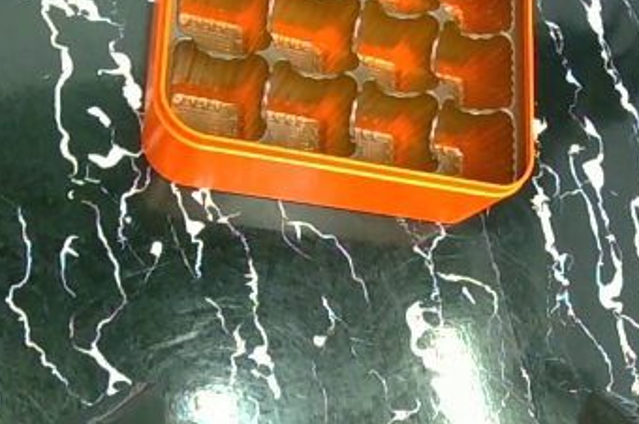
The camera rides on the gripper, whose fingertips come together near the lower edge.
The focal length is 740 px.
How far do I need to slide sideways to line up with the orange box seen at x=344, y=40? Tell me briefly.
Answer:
Close to 1.9 cm to the left.
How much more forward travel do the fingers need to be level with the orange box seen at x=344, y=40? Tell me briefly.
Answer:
Approx. 26.2 cm.
